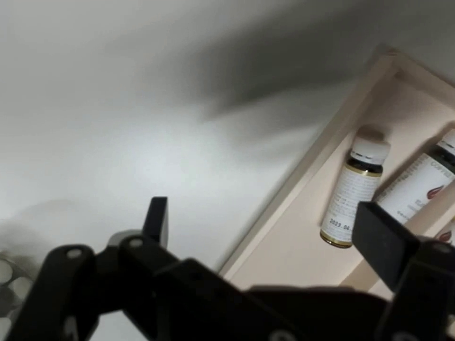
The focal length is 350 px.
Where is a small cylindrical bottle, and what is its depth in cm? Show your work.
Pixel: (361, 171)
Edge pixels: (333, 244), (374, 140)
Size in pixels = sqrt((374 - 333)^2 + (244 - 140)^2) = 112 px
Physical size: about 7.9 cm
Depth = focal length * physical size / size in pixels = 350 * 7.9 / 112 = 24.7 cm
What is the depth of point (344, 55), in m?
0.228
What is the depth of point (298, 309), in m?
0.089
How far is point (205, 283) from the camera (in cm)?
8.9
